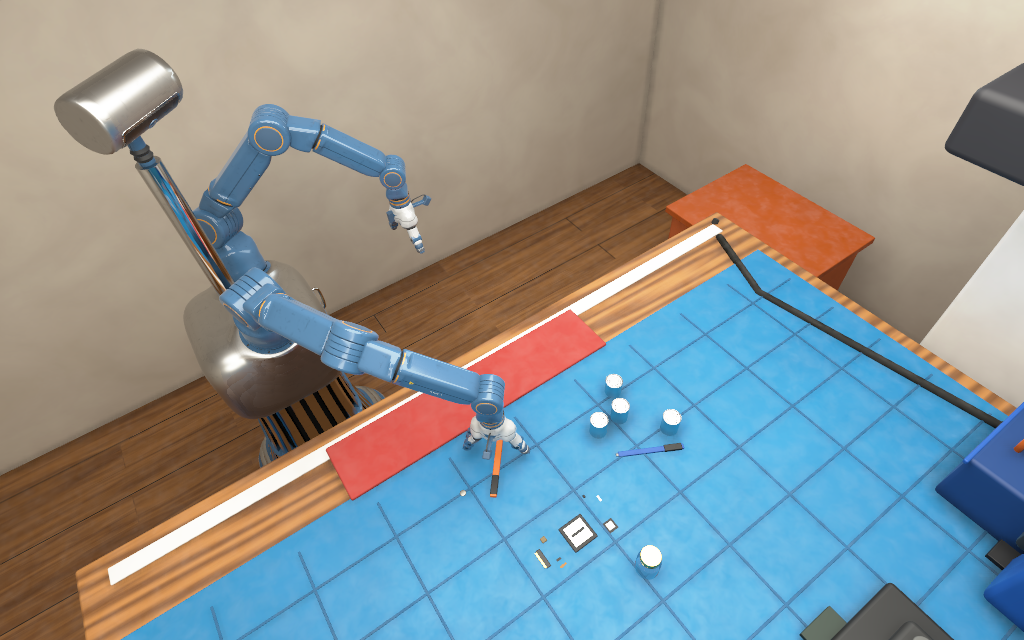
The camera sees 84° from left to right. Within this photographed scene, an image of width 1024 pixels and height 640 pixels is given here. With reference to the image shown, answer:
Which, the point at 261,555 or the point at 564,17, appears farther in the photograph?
the point at 564,17

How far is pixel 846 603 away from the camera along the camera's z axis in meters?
1.179

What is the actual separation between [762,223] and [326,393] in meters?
1.710

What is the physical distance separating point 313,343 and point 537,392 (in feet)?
2.050

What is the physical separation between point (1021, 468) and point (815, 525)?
0.416 m

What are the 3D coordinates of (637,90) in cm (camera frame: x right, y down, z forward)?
(68.8, -125.7, 314.0)

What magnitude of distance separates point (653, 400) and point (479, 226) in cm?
180.9

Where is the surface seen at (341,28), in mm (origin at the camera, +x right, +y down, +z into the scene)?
(-614, -1049, 2062)

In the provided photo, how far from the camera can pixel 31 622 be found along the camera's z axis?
1.993 m

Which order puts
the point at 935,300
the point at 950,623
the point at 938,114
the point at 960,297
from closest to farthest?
the point at 950,623
the point at 960,297
the point at 938,114
the point at 935,300

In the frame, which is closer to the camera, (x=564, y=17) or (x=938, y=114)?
(x=938, y=114)

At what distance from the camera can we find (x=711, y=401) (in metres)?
1.508

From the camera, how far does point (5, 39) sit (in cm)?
157.8

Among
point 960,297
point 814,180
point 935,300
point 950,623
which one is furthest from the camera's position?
point 814,180

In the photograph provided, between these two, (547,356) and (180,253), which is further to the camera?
(180,253)

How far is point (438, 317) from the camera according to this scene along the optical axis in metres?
2.808

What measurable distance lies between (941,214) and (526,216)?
6.224ft

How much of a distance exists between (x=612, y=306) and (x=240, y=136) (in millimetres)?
1482

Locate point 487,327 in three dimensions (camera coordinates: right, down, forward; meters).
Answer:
(-0.118, 0.036, 2.749)

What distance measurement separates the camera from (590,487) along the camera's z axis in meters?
1.373

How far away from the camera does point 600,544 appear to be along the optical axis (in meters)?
1.285

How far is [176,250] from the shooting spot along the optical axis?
7.274 feet

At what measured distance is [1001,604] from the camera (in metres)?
1.137
